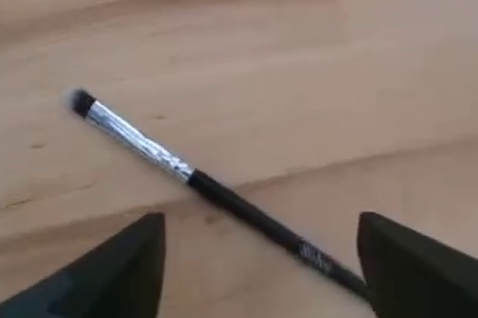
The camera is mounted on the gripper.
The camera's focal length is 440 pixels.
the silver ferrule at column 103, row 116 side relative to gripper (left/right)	Left.
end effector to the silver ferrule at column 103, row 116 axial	4.7 cm.
